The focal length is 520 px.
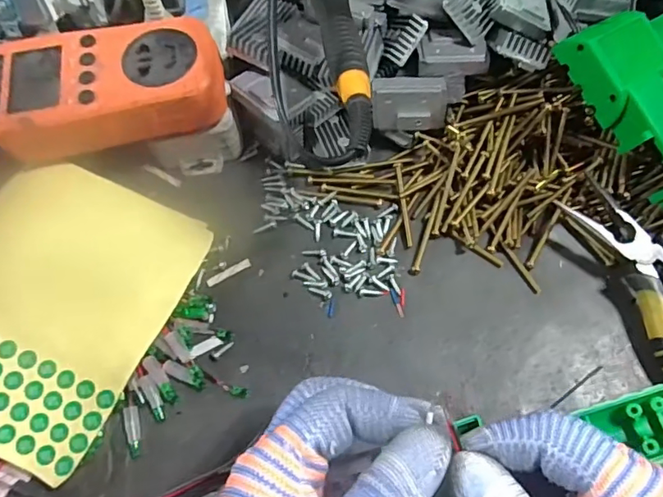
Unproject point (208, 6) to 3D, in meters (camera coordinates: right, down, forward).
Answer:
(-0.085, -0.171, 0.382)

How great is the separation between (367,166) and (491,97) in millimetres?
92

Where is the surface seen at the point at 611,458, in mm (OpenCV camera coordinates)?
(96, 72, 168)

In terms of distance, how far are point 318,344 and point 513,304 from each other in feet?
0.386

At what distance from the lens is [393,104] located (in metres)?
0.322

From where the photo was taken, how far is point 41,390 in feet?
0.969

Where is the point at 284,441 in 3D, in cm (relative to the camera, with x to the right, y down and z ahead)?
(-1.6, 7.0, 19.0)

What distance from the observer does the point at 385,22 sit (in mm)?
358

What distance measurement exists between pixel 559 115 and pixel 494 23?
7.4 centimetres

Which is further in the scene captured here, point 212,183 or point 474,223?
point 212,183

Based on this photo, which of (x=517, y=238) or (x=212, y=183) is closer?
(x=517, y=238)

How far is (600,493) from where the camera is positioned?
6.45 inches

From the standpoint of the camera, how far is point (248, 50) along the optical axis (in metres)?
0.325

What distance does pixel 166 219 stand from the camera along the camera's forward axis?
0.324 metres

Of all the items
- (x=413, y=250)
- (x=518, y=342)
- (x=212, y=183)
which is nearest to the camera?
(x=518, y=342)

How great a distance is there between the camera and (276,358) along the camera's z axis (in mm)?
303

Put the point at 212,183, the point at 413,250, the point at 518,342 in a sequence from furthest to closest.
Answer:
the point at 212,183, the point at 413,250, the point at 518,342

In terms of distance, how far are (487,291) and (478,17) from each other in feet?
0.566

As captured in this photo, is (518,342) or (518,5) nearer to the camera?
(518,342)

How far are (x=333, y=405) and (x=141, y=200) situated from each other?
196mm

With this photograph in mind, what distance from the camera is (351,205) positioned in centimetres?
33.6

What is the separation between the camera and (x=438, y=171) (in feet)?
1.091

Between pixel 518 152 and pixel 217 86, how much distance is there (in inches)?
7.53
